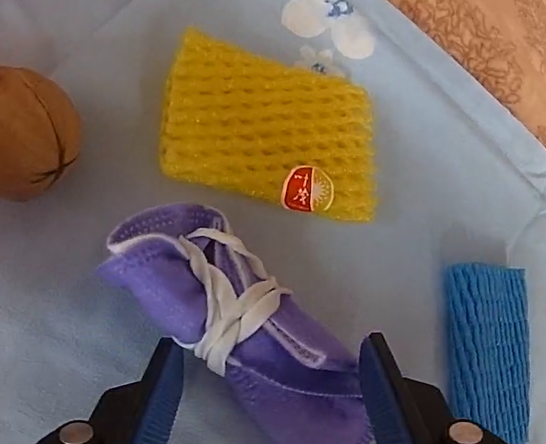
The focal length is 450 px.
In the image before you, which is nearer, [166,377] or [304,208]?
[166,377]

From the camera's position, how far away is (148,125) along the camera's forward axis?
138 millimetres

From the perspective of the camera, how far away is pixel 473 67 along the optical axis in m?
0.25

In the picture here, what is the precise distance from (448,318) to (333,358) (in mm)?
78

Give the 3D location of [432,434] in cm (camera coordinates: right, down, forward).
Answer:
(3.1, 4.1, 7.7)

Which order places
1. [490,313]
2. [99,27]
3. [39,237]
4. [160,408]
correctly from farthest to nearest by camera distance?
1. [490,313]
2. [99,27]
3. [39,237]
4. [160,408]

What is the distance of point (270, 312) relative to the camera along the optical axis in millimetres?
119

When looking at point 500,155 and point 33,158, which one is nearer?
point 33,158

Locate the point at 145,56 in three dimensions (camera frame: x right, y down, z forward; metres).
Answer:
(-0.043, -0.056, 0.143)

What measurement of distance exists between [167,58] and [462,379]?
167 mm

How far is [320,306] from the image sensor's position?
0.15 m

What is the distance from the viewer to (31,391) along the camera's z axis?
0.344 feet

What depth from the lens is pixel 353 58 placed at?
0.18 metres

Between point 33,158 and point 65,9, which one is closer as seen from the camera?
point 33,158

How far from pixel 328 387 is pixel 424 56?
15.5 centimetres

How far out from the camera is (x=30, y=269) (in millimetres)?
113

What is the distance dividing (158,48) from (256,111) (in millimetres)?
42

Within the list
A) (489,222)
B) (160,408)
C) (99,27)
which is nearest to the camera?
(160,408)

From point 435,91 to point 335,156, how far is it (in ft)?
0.26

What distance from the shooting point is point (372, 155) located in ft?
0.54

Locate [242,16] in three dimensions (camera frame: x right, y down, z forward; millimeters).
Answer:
(-12, -80, 165)

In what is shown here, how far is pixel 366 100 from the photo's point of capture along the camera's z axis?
0.17 meters
